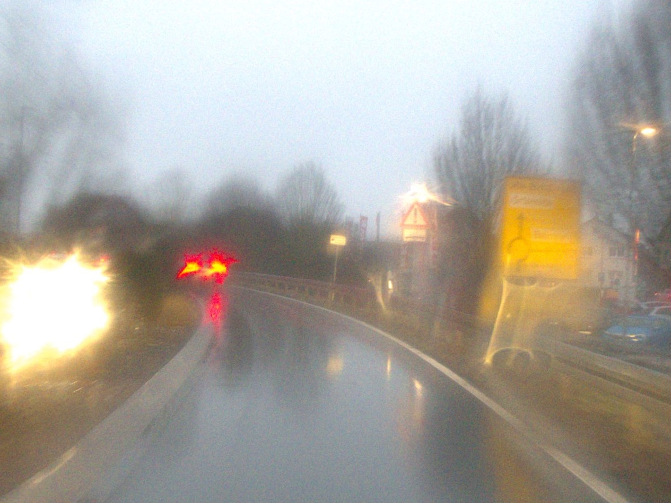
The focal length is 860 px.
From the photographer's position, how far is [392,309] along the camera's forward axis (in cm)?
2168

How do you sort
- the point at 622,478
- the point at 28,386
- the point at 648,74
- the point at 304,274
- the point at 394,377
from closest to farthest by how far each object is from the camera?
the point at 622,478 → the point at 28,386 → the point at 648,74 → the point at 394,377 → the point at 304,274

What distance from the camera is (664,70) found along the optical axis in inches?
490

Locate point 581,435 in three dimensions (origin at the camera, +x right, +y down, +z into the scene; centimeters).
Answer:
(230, 165, 796)

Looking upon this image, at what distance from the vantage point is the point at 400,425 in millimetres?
22212

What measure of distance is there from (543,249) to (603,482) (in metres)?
9.31

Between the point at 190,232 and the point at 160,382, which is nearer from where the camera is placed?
the point at 160,382

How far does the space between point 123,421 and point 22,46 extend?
3.19 metres

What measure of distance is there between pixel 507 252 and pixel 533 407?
591cm

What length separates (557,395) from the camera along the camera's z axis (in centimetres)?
1040

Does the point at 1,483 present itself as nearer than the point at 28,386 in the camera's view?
Yes

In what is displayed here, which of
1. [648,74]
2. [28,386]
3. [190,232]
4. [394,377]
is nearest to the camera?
[28,386]

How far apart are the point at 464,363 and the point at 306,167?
119 ft

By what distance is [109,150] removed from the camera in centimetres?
776

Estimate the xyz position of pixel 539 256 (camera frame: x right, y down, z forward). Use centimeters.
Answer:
(361, 8, 1511)

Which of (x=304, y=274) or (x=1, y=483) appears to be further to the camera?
(x=304, y=274)

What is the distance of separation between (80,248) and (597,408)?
5580 mm

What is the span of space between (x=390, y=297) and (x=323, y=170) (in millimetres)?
29261

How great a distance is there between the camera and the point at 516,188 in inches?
592

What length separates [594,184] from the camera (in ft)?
49.7

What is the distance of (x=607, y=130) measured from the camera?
48.6 ft

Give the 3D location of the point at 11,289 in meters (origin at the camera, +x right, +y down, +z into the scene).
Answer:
(-2.86, 0.32, 7.62)

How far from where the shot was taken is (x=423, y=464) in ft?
71.5
